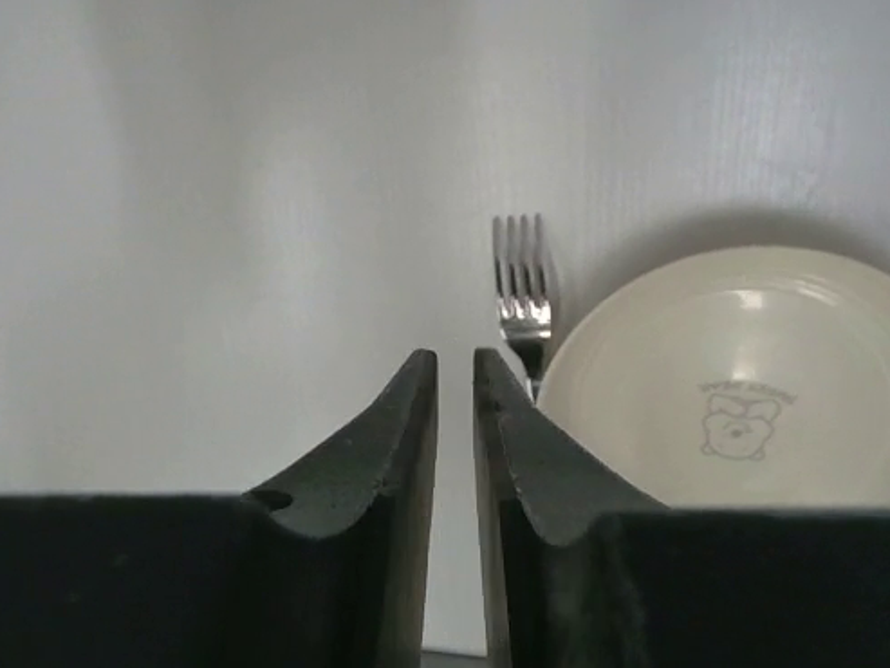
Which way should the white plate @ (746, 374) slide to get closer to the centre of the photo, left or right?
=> Left
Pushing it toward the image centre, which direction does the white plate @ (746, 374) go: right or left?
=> Left
